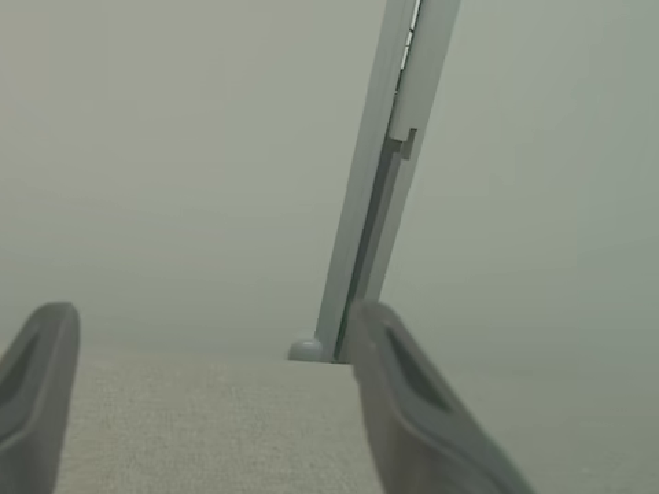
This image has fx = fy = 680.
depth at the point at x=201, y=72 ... 65.8 centimetres
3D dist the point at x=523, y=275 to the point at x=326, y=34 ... 37.5 centimetres
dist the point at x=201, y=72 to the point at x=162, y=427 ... 39.2 centimetres
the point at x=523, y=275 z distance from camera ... 84.5 centimetres
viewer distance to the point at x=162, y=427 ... 38.3 centimetres
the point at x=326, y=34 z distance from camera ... 67.6 centimetres
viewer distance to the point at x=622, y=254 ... 86.1 centimetres
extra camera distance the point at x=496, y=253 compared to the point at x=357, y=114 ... 10.9 centimetres
